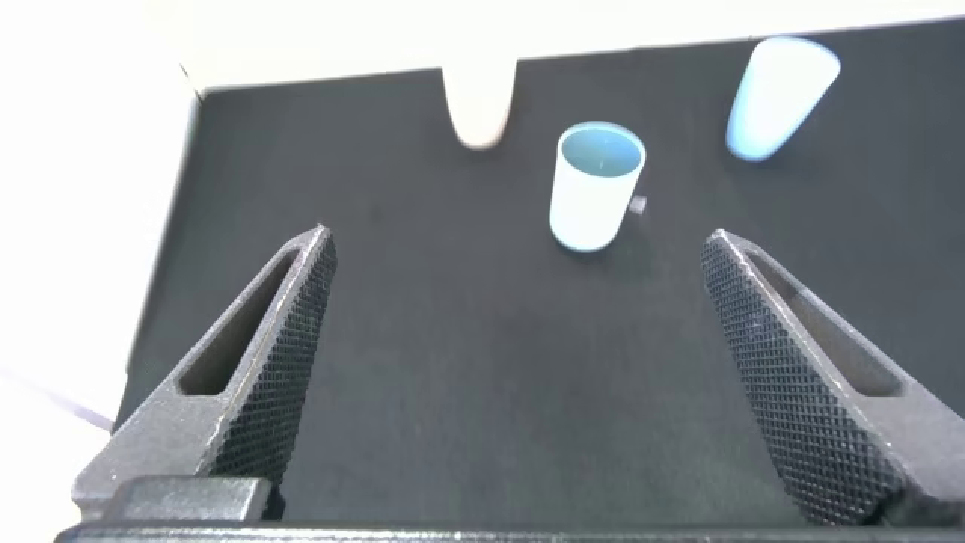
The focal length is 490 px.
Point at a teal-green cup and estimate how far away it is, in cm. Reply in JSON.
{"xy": [593, 184], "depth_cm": 38.5}
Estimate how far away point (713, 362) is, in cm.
39.1
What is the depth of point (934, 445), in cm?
6.7
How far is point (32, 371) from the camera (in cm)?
34.1
